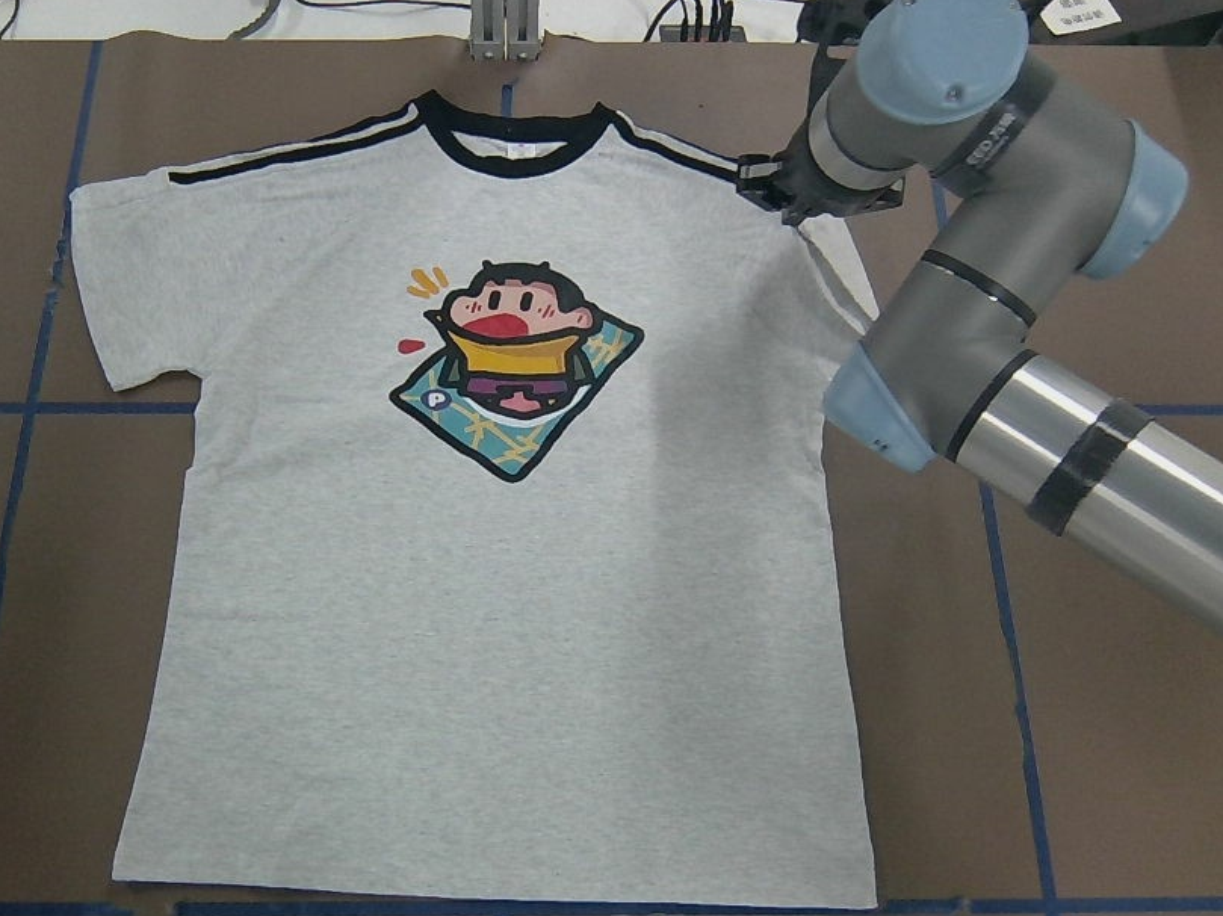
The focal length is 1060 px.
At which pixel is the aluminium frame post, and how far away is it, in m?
(504, 26), 0.992 m
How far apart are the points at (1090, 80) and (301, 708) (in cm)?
94.7
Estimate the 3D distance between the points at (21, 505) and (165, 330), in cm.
19.2
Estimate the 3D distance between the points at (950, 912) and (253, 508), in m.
0.613
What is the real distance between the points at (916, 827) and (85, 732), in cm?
62.6
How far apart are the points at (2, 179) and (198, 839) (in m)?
0.639
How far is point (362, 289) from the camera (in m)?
0.935
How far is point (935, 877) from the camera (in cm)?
76.8
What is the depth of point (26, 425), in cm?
88.8
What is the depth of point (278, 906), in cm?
75.6
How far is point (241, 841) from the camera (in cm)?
76.5
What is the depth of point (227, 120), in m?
1.004
